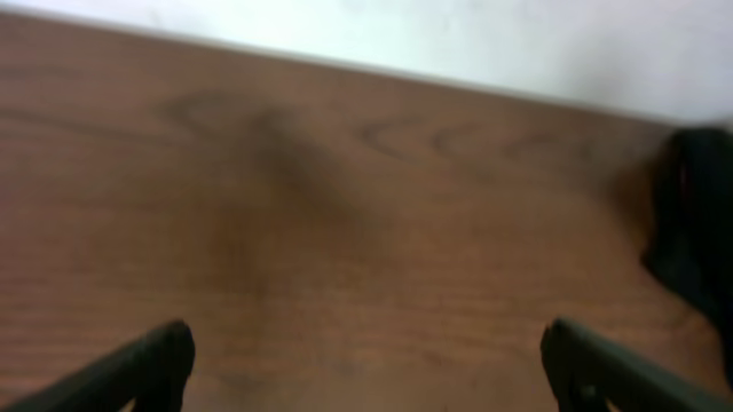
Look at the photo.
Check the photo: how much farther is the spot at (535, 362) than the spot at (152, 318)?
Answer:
~0.083 meters.
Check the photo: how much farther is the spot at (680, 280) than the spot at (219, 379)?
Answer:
~0.177 meters.
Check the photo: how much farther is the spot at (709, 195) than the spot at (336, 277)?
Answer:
~0.143 meters.
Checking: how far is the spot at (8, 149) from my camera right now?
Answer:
~0.309 meters.
